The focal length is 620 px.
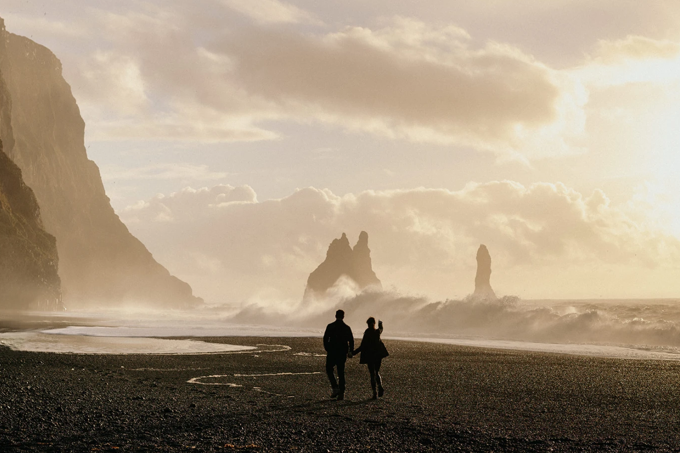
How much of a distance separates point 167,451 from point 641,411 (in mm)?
11054

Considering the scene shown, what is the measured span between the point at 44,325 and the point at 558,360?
131ft

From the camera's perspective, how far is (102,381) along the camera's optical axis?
17164mm

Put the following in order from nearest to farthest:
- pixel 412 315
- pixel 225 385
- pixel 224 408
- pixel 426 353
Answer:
pixel 224 408 < pixel 225 385 < pixel 426 353 < pixel 412 315

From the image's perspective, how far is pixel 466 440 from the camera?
35.1ft

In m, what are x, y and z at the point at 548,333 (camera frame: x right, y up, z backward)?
(17.17, -8.85, -51.25)

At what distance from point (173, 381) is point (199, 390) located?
7.00ft

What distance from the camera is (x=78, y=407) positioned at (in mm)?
12893

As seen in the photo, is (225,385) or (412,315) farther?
(412,315)

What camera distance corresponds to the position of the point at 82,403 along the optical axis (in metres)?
13.5

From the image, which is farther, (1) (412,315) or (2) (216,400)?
(1) (412,315)

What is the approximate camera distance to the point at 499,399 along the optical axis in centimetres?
1573

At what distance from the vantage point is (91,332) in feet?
138

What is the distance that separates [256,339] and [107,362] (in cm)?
1726

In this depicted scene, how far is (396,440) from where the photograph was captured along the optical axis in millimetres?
10536

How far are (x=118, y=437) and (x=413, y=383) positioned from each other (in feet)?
34.0

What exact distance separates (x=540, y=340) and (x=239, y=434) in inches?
1638

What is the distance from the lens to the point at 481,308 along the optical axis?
205 ft

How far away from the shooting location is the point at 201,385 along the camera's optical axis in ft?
55.7

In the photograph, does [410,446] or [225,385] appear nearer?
[410,446]

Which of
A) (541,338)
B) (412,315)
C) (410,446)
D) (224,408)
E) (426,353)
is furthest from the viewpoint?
(412,315)

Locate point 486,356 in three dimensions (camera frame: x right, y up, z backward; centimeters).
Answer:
(699, -618, -2962)

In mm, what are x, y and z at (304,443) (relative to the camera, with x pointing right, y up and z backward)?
(-571, -3534, -10164)
